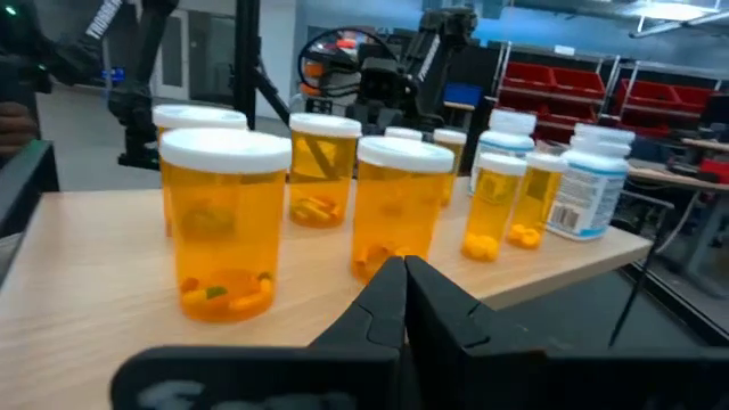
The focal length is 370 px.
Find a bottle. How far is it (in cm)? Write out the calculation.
Pixel: (594, 178)
Edges: (575, 240), (601, 138)
Size in the image = sqrt((601 - 575)**2 + (240 - 138)**2) = 105 px
Real size ~ 7.5 cm
Distance = focal length * real size / size in the image = 370 * 7.5 / 105 = 26.4 cm
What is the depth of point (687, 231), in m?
3.016
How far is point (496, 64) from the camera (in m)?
4.323
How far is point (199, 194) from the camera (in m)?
0.121
